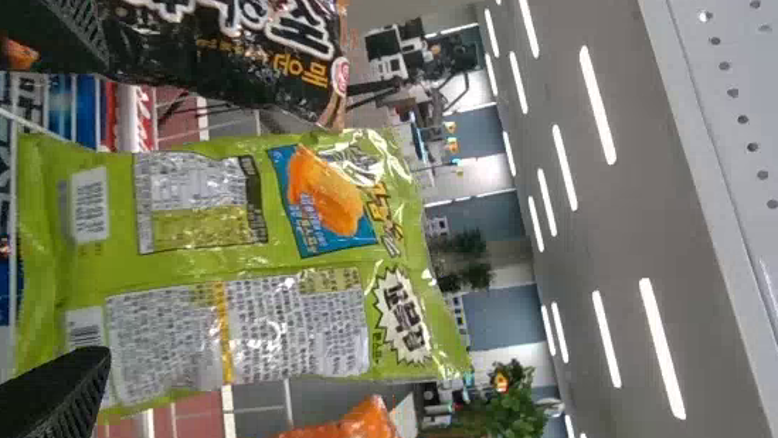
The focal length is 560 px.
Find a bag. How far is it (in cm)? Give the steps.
Pixel: (260, 258)
Opposite edges: (26, 274), (428, 269)
Size in pixels = √((428 - 26)² + (274 - 269)²) = 402 px
Actual size ≈ 22.1 cm
Depth = focal length × actual size / size in pixels = 560 × 22.1 / 402 = 30.8 cm
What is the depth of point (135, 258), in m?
0.274
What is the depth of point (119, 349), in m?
0.264
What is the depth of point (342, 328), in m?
0.289
